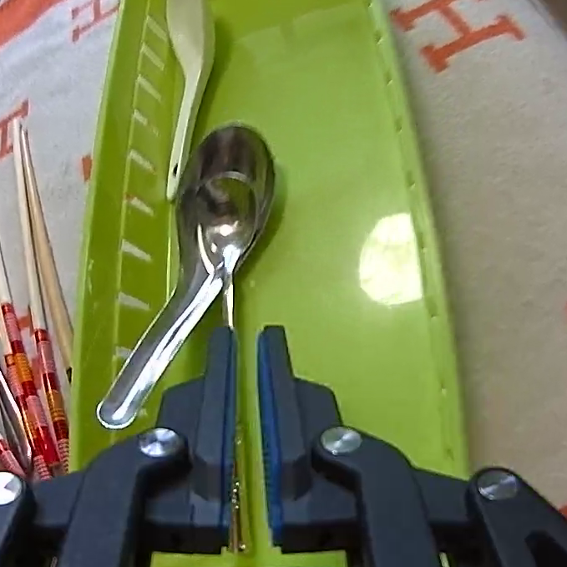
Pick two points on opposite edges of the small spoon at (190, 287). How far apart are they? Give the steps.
Real size ≈ 10.4 cm
Endpoints: (157, 382), (249, 127)
Size in the image = sqrt((249 - 157)^2 + (382 - 127)^2) = 271 px
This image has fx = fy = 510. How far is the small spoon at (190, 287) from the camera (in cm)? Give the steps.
Distance = focal length * real size / size in the image = 510 * 10.4 / 271 = 19.6 cm
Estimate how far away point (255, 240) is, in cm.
19.2
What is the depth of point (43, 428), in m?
0.203
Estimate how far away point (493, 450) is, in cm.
13.3
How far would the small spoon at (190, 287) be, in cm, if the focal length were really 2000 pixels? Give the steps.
Distance = focal length * real size / size in the image = 2000 * 10.4 / 271 = 76.8 cm
